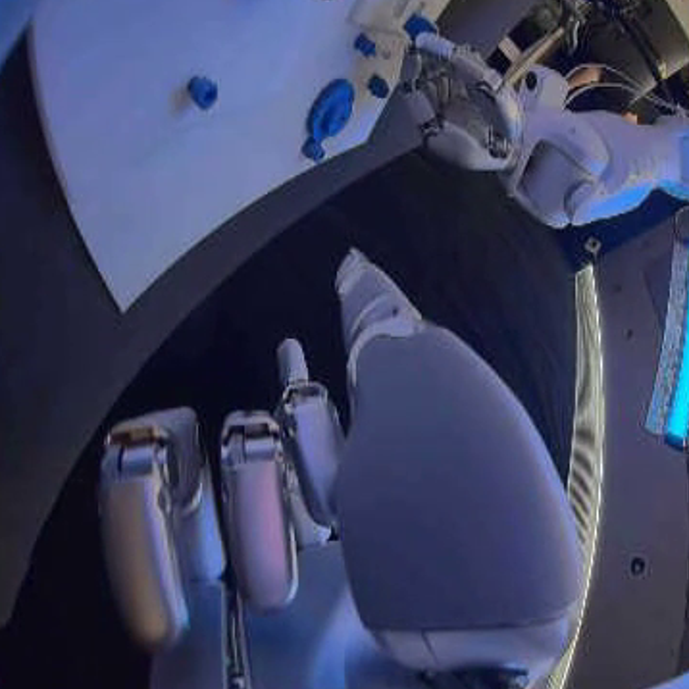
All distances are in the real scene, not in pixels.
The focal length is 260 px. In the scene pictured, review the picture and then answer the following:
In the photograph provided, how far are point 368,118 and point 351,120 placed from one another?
1.87 inches

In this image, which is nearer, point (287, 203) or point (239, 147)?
point (239, 147)

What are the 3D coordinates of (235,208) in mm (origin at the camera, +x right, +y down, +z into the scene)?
(-113, -114, 247)

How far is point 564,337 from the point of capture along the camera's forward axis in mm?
1476

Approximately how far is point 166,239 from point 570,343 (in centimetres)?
229.4

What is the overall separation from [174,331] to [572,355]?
225.4cm

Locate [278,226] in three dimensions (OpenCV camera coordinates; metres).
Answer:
(-0.100, -0.143, 0.374)

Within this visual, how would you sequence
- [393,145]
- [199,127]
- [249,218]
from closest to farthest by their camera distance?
1. [199,127]
2. [249,218]
3. [393,145]

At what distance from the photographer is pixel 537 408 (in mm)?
1066

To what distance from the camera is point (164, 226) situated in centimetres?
17.1

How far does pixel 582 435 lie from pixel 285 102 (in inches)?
76.24

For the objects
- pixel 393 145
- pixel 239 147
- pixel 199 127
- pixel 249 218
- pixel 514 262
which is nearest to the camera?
pixel 199 127

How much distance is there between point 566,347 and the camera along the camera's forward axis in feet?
4.780

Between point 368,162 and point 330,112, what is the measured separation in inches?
11.36

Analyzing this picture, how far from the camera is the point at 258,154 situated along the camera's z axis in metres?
0.216

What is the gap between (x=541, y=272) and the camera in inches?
62.02

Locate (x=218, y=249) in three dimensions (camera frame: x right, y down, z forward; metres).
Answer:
(-0.146, -0.091, 0.279)

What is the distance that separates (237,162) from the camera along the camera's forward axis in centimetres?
19.9

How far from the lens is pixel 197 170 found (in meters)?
0.165

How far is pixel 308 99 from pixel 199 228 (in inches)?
5.45

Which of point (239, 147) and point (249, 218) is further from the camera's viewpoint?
point (249, 218)

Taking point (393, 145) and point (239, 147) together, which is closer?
point (239, 147)

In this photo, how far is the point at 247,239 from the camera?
1.066 ft
